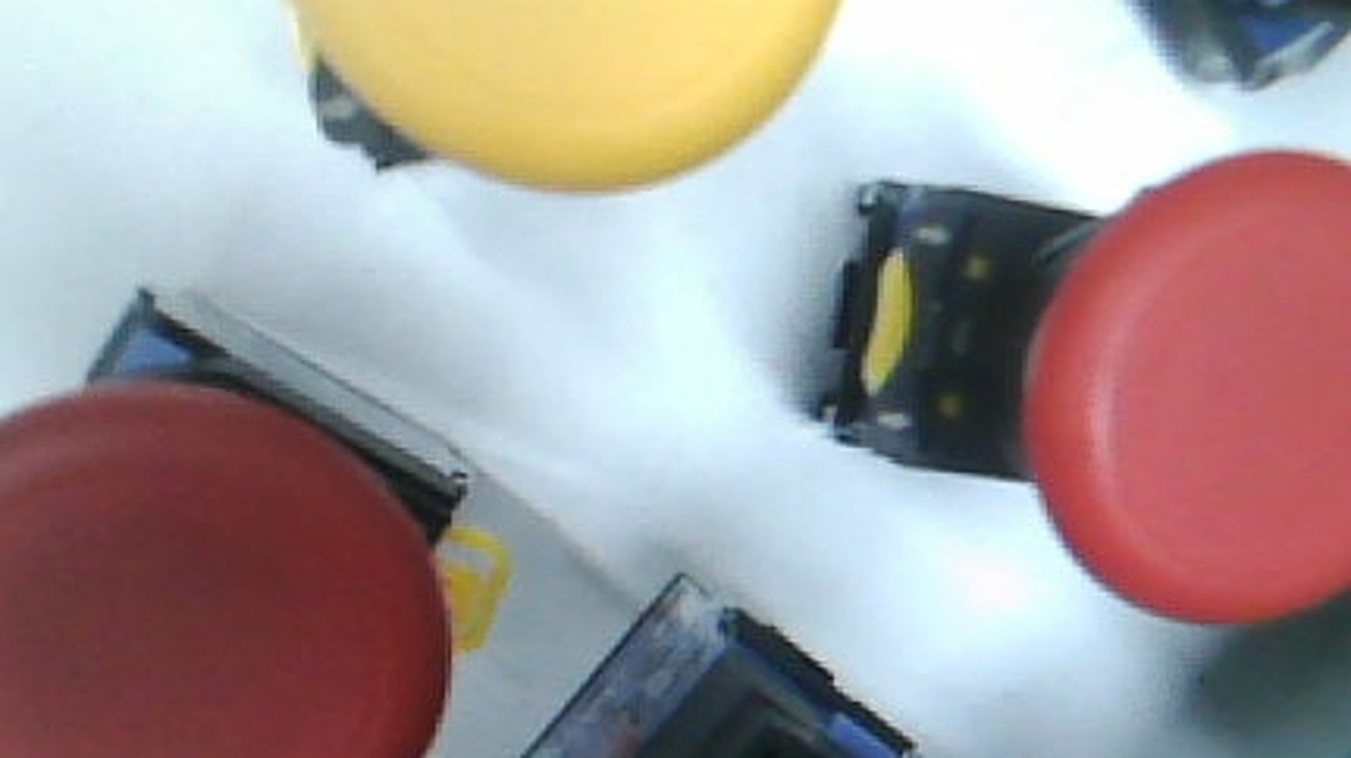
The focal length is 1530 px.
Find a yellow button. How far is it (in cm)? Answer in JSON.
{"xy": [556, 54], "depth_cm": 10.1}
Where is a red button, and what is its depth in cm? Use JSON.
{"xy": [152, 618], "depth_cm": 10.6}
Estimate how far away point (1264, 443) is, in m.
0.124
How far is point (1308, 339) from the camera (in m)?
0.122
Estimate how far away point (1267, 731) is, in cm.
22.3
